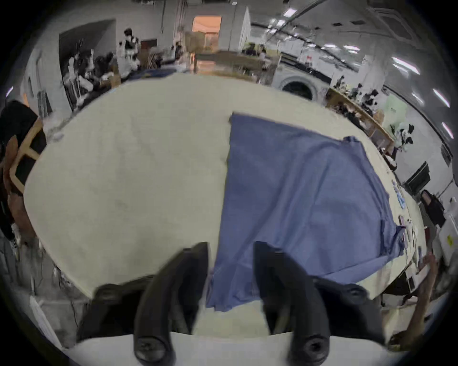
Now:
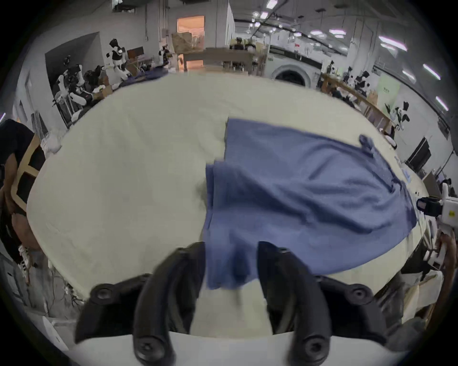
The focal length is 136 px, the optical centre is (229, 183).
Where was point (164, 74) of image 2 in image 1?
[173, 73]
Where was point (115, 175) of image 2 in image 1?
[111, 179]
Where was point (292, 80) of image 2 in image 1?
[299, 92]
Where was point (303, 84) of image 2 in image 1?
[310, 98]
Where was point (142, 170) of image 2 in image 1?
[137, 178]
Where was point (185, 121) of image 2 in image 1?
[185, 129]
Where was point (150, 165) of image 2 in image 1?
[146, 174]
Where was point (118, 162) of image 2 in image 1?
[115, 165]
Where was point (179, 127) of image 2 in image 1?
[179, 135]
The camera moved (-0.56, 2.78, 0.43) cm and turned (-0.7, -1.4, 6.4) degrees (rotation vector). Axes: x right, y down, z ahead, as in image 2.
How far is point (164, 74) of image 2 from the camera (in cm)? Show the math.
Same point in image 1: (173, 73)
Lens distortion: too large to triangulate
Depth ≈ 65.5 cm
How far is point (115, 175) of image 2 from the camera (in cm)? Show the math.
Same point in image 1: (111, 179)
Lens distortion: too large to triangulate
Depth ≈ 18.4 cm
